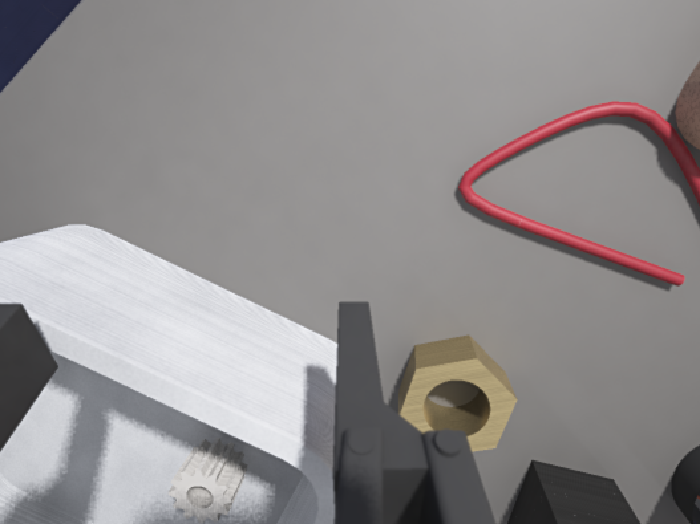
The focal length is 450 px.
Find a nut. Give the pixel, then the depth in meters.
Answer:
[464,366], 0.161 meters

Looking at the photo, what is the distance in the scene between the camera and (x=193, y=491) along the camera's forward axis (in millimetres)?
193

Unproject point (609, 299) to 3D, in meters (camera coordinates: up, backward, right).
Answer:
(-0.014, -0.169, 0.099)

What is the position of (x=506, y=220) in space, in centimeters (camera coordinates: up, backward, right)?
(1.5, -16.1, 5.7)

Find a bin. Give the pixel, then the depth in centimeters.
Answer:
[130,445], 20.9 centimeters

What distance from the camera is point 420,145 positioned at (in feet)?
0.530

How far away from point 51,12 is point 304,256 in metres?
0.521

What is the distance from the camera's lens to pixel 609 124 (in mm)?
153

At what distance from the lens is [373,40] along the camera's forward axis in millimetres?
154

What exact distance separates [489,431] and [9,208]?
212 mm

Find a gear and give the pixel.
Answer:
[211,474]

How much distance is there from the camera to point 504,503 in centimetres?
19.8

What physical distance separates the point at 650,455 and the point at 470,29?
183 millimetres

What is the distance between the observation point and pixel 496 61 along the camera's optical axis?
152 mm

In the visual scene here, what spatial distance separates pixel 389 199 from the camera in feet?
0.552

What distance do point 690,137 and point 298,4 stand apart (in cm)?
13.9

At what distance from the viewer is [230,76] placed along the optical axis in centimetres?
16.3
